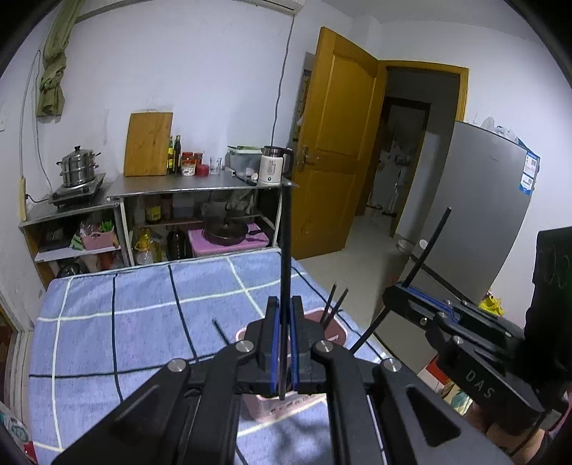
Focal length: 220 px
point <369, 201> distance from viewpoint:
346.8 cm
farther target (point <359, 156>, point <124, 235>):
Point <359, 156>
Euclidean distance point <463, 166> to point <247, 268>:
104.4 cm
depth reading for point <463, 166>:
71.8 cm
